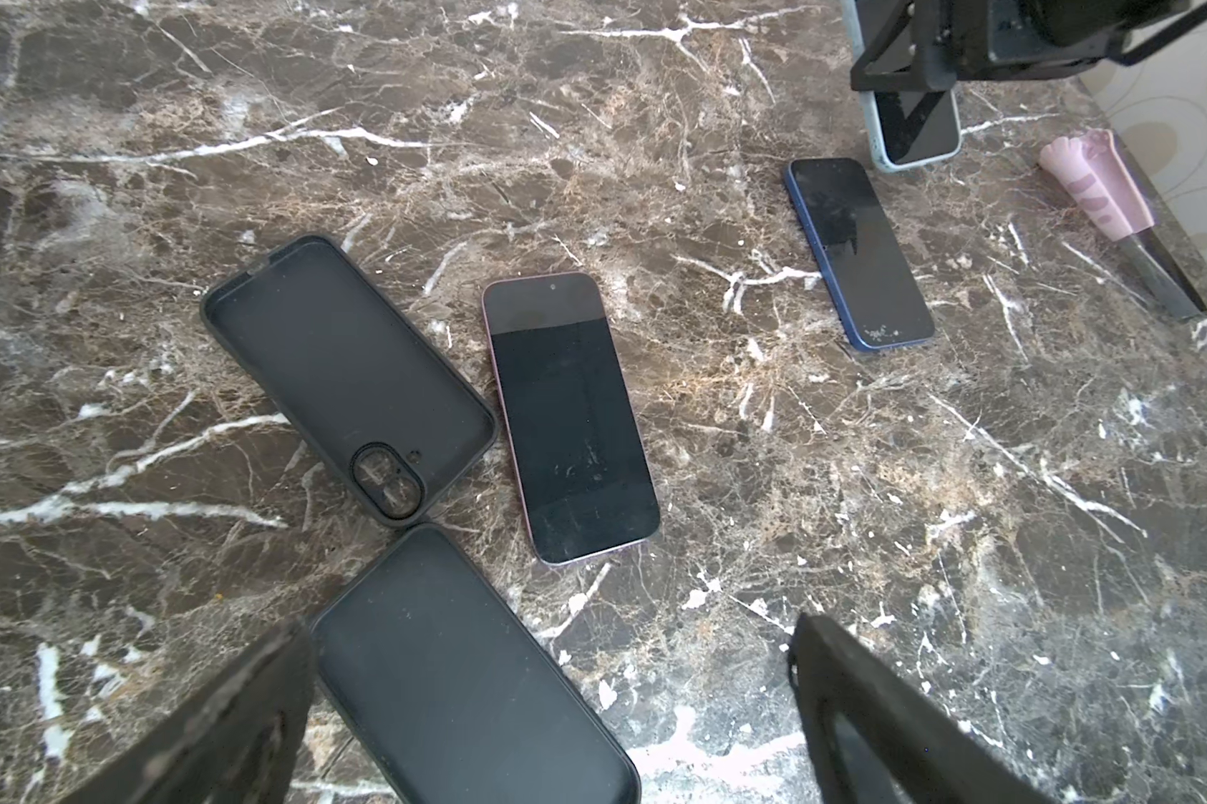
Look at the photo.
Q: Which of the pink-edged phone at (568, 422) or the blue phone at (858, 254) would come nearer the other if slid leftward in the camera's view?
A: the blue phone
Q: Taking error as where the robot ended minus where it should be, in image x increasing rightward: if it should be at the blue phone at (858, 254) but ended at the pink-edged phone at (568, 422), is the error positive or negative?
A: negative
